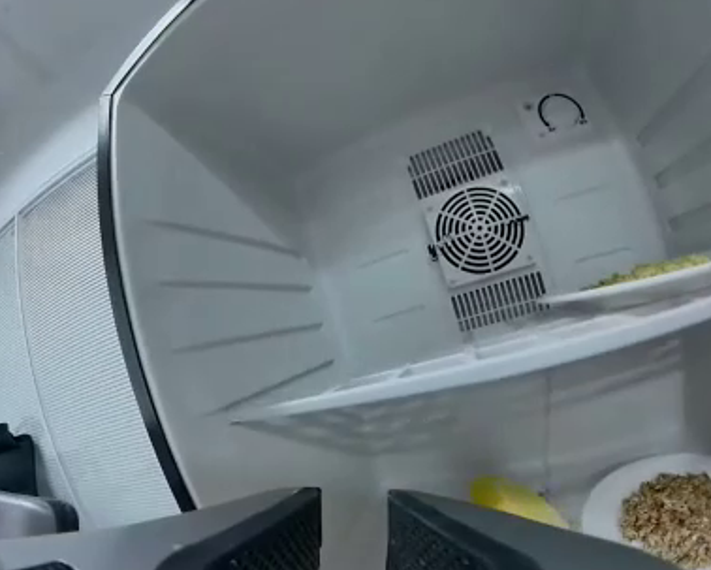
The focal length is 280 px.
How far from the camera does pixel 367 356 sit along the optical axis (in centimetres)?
29.3

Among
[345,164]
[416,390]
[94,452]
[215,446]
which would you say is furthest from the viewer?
[94,452]

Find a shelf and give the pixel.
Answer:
(499, 373)

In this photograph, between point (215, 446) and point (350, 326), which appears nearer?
point (215, 446)

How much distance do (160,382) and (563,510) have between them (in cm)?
30.6

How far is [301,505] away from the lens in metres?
0.075

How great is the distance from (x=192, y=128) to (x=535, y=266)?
0.305 metres

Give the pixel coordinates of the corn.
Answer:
(516, 499)

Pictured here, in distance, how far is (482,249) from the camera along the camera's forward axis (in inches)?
9.90

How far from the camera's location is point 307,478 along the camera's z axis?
0.182 metres

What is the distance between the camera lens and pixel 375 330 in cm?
29.2

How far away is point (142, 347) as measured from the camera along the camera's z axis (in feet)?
0.415

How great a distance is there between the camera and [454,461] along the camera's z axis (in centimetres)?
24.6

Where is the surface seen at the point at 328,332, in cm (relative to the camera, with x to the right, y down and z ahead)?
(-2.9, 4.9, 29.8)

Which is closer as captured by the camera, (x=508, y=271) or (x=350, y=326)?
(x=508, y=271)

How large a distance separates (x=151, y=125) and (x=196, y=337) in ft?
0.516

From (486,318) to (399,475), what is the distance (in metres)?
0.194

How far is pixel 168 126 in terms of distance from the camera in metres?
0.184

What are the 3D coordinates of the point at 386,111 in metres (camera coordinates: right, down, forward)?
(0.029, -0.168, 0.266)
